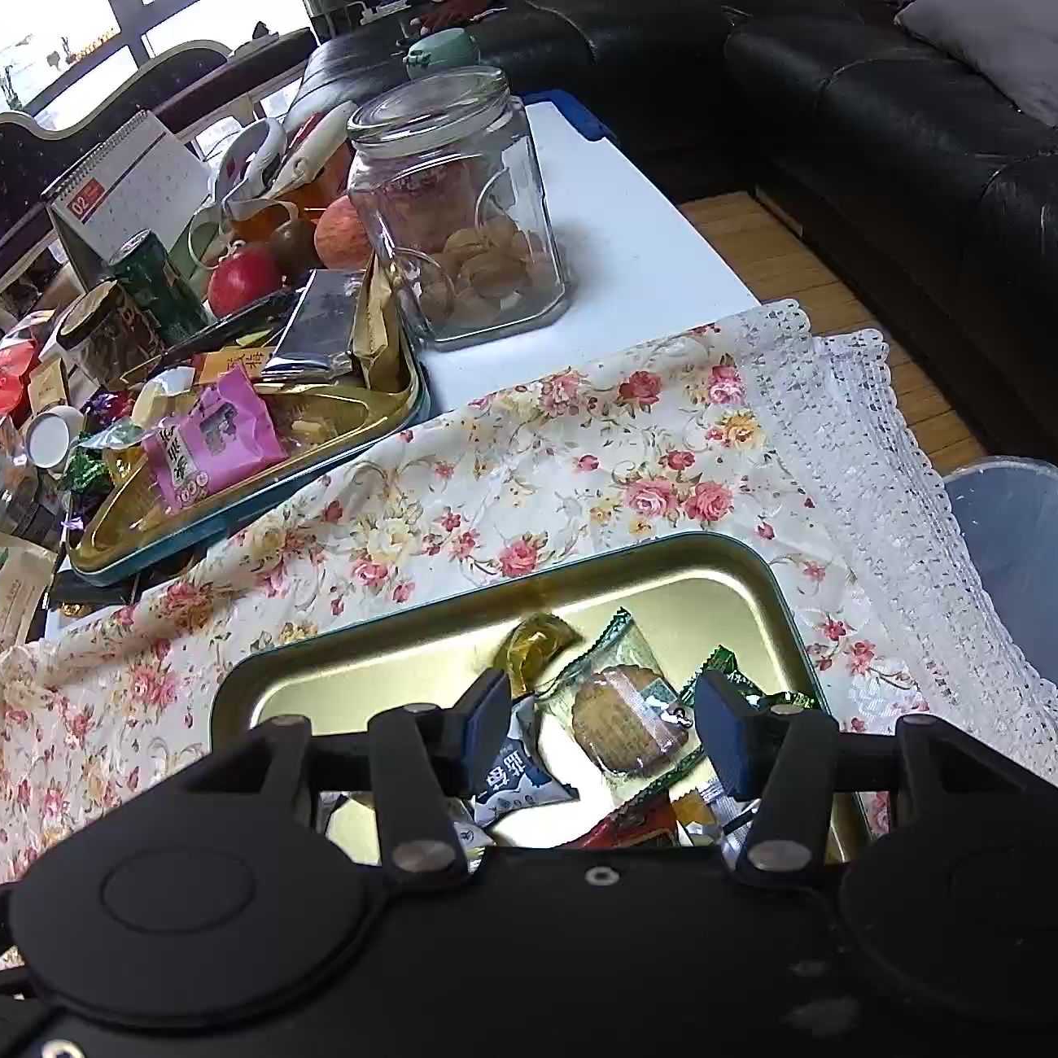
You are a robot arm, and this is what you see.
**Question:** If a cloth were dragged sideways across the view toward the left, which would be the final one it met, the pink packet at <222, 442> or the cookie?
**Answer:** The pink packet.

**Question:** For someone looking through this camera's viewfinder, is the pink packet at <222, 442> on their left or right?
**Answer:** Left.

